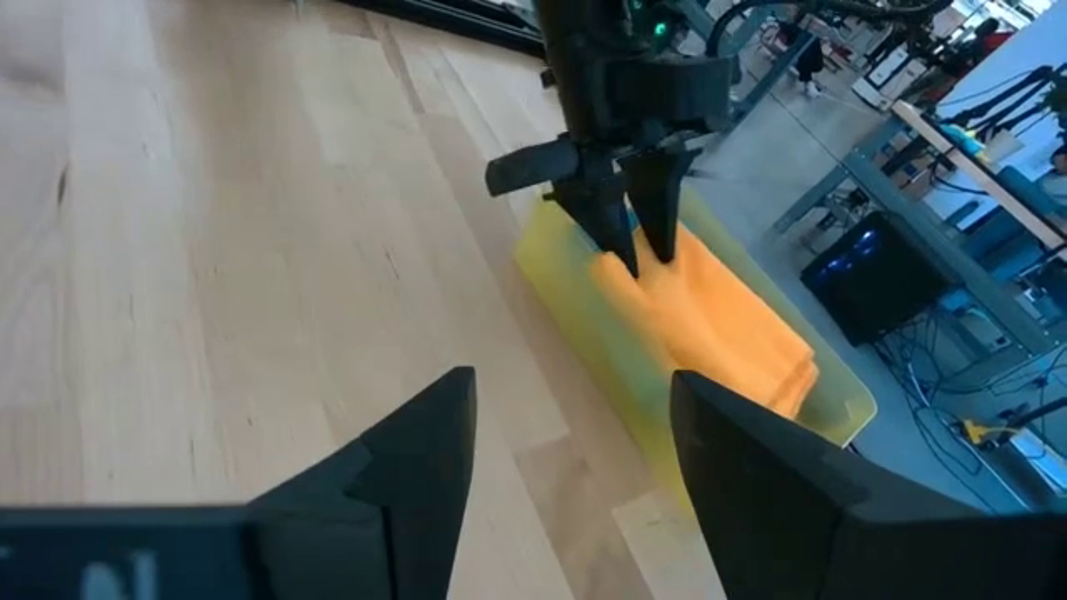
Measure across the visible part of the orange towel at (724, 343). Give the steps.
Physical size ≈ 14.6 cm
Edge pixels: (639, 264), (797, 411)
Size in pixels = √((797 - 639)² + (411 - 264)²) = 216 px
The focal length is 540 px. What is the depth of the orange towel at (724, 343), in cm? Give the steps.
Depth = focal length · physical size / size in pixels = 540 · 14.6 / 216 = 36.5 cm
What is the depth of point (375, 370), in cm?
30.0
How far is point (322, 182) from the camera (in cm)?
37.2
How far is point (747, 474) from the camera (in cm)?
7.5
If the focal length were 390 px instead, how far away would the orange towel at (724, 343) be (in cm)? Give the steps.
Depth = focal length · physical size / size in pixels = 390 · 14.6 / 216 = 26.4 cm
